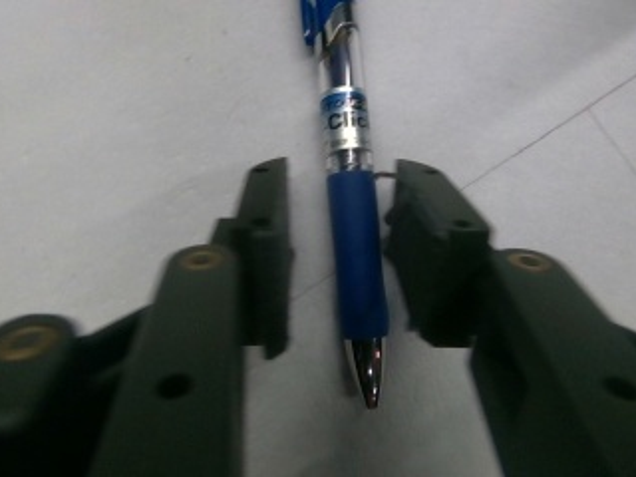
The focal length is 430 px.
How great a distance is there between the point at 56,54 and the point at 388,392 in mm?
123

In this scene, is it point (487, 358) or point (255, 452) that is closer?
point (487, 358)

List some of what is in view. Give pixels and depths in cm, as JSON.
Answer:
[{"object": "blue click pen", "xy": [358, 247], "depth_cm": 9.8}]

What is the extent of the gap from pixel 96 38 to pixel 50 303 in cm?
7.0

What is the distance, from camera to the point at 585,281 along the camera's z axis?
0.110 m

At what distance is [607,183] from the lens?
4.45 inches

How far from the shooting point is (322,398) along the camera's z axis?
0.105m

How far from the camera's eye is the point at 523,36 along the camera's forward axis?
0.117 m

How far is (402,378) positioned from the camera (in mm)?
106

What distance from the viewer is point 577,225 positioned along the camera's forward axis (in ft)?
0.366

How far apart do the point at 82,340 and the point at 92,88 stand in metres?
0.078

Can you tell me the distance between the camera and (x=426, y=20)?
116 mm

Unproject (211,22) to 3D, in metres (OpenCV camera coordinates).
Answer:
(-0.029, -0.058, 0.114)

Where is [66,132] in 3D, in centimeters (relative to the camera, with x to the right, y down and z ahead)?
(-6.5, -2.8, 11.0)

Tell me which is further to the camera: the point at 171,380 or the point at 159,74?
the point at 159,74

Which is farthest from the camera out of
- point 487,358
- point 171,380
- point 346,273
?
point 346,273

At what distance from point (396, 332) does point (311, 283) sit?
24 mm

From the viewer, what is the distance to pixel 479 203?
0.111m
